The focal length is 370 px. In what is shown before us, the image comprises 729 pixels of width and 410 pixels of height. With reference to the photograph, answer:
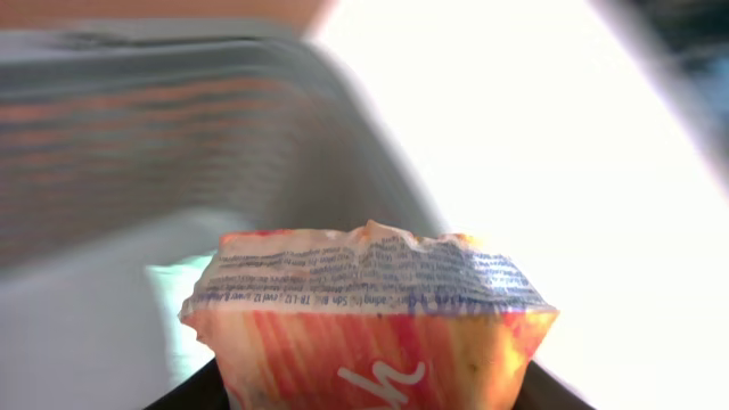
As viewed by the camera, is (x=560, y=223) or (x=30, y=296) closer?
(x=30, y=296)

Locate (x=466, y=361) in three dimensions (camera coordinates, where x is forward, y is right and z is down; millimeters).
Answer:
(59, 16, 25)

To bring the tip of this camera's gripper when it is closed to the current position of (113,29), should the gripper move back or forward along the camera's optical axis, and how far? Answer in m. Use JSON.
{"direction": "forward", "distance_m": 0.119}

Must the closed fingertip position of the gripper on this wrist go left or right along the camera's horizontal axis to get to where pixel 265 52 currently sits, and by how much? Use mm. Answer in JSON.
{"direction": "left", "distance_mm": 75}

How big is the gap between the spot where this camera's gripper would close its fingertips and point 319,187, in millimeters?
267

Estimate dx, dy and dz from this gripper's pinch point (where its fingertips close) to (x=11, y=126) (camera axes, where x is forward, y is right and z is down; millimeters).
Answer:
(106, -194, -77)

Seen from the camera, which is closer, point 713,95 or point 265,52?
point 265,52

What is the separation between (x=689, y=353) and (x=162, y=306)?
671 millimetres

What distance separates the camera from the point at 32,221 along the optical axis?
0.278 m

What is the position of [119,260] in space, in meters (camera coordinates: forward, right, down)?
(0.368, -0.250, 0.055)

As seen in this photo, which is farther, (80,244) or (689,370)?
(689,370)

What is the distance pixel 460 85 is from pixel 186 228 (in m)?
0.431

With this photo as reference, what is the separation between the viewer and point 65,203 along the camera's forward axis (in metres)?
0.281

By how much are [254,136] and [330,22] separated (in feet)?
1.432

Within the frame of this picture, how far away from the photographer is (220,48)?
254mm

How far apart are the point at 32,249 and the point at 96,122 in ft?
0.527

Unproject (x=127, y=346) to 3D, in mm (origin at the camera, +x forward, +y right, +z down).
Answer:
(342, -225, 132)

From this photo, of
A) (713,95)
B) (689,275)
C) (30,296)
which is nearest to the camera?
(30,296)

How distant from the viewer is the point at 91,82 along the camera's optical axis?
210 millimetres

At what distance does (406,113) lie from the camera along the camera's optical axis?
2.118 feet

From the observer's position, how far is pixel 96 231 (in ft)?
1.119

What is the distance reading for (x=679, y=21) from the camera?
16.52 inches

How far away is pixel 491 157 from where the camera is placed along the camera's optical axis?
1.889ft

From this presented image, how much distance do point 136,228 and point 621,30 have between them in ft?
1.899

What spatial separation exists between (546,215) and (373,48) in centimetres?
39.5

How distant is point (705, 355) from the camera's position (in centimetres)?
49.2

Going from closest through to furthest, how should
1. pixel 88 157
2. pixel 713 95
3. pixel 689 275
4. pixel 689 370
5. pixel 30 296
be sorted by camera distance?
pixel 88 157 < pixel 30 296 < pixel 713 95 < pixel 689 275 < pixel 689 370
